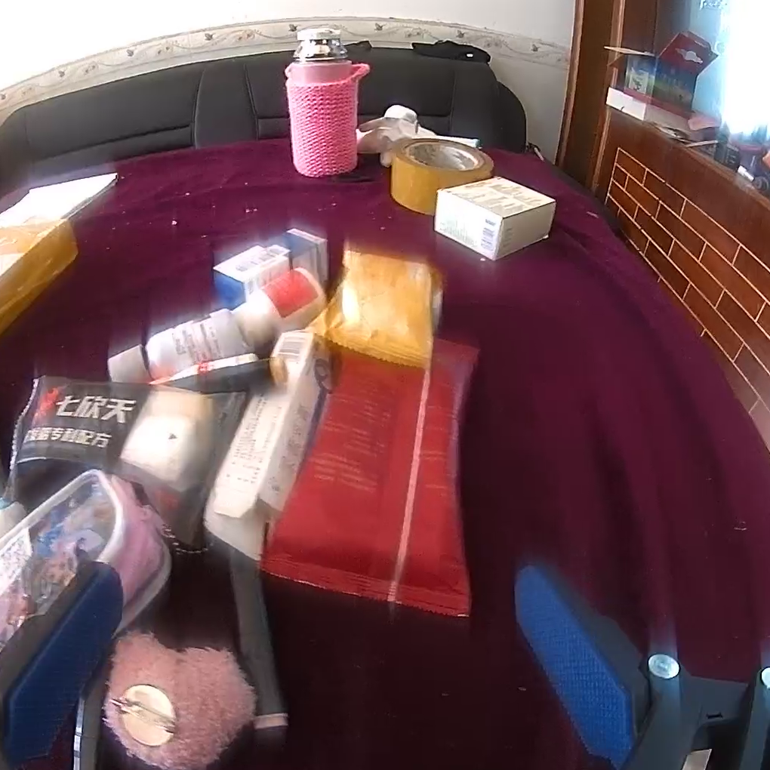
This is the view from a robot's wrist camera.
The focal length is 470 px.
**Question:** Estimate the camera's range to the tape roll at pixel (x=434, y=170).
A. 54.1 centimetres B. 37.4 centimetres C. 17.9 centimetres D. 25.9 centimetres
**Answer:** B

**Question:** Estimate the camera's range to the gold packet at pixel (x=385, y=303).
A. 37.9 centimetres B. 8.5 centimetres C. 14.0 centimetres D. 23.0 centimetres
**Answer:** D

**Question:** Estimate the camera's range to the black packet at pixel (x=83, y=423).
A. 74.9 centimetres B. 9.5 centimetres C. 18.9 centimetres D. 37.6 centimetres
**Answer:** C

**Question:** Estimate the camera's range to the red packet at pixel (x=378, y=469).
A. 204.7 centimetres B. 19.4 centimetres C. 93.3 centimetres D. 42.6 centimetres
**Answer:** B

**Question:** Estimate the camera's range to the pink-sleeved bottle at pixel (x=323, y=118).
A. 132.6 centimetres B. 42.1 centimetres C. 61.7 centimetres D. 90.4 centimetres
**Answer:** B

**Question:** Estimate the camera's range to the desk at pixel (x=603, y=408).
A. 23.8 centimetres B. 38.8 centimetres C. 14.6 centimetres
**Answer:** A

